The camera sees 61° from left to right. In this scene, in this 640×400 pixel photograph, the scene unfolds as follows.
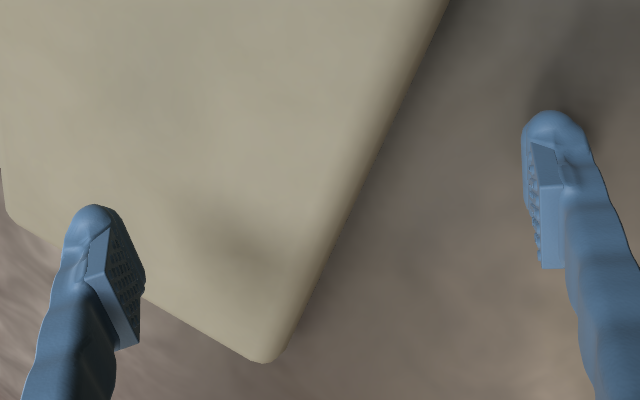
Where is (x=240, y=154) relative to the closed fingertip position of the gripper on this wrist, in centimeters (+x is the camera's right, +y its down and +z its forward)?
(-2.8, -1.6, 1.1)

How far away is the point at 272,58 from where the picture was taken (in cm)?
16.2

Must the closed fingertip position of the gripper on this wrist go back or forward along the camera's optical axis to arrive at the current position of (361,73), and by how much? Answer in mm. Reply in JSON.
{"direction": "back", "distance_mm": 23}

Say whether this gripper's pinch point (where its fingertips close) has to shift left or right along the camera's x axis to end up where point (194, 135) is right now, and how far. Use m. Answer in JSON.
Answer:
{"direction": "left", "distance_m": 0.044}

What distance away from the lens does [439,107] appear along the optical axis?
17.6 centimetres

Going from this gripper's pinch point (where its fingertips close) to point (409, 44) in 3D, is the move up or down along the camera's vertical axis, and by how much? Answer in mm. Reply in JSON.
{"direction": "up", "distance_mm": 42}

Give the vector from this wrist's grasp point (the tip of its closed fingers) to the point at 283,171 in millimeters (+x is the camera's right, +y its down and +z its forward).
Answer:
(-13, -10, 8)

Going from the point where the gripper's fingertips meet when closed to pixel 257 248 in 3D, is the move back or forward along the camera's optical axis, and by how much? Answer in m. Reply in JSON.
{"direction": "forward", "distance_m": 0.034}

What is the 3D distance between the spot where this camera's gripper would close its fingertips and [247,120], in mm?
36

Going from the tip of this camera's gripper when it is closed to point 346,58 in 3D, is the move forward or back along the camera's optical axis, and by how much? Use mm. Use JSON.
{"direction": "back", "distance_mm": 24}

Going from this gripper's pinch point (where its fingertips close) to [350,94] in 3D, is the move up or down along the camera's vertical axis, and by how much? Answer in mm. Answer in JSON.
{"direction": "up", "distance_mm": 31}

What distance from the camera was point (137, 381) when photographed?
14.54 inches

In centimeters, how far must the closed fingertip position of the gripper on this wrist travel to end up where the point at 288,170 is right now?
1.7

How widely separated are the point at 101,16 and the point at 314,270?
116 mm

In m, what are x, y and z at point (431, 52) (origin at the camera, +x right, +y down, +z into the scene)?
(0.034, -0.045, 0.168)

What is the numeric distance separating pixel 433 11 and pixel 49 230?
209mm

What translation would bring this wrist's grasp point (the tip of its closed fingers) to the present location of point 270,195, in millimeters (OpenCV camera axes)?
(-18, -2, 16)

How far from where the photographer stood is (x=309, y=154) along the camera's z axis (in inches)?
6.94

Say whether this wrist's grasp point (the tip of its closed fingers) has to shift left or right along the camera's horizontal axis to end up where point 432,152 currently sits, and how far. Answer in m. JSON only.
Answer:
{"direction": "right", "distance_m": 0.038}

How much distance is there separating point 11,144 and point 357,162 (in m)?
0.158
